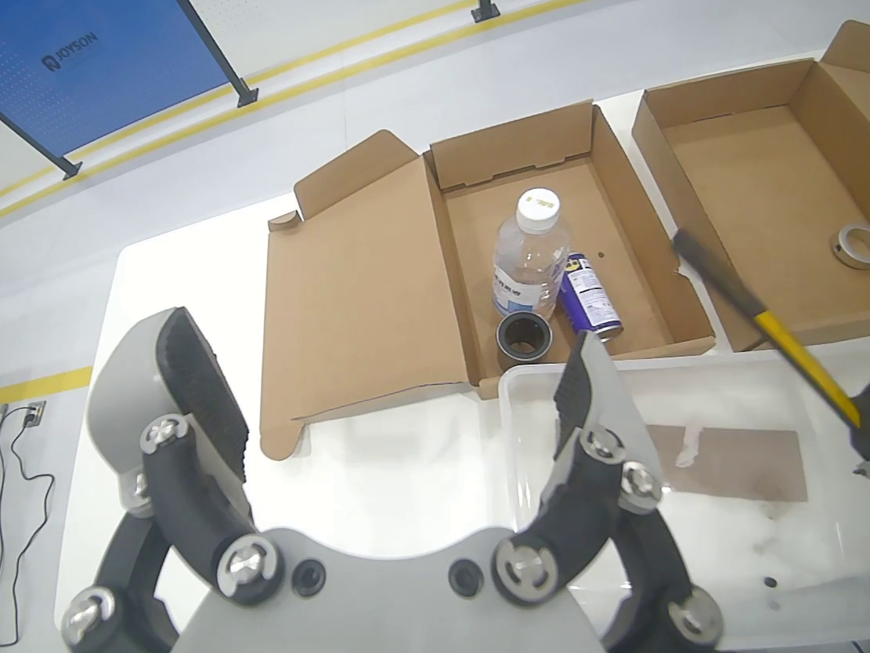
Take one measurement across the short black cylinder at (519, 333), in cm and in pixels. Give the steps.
Real size: about 5.0 cm
Edge pixels: (500, 322), (547, 351)
Size in pixels = sqrt((547 - 500)^2 + (351 - 322)^2) = 55 px
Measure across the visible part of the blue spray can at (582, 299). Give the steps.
Real size: about 4.3 cm
Edge pixels: (564, 310), (603, 288)
Size in pixels = sqrt((603 - 564)^2 + (310 - 288)^2) = 45 px
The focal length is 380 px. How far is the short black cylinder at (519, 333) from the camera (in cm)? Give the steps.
Depth = focal length * real size / size in pixels = 380 * 5.0 / 55 = 34.5 cm
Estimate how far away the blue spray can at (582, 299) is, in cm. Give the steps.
Depth = focal length * real size / size in pixels = 380 * 4.3 / 45 = 36.3 cm
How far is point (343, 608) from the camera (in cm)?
5.6
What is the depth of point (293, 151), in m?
1.98
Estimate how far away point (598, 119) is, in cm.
44.3
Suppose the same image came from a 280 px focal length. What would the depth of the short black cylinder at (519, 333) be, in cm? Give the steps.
Depth = focal length * real size / size in pixels = 280 * 5.0 / 55 = 25.5 cm
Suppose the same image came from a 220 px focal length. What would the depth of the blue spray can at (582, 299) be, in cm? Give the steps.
Depth = focal length * real size / size in pixels = 220 * 4.3 / 45 = 21.0 cm
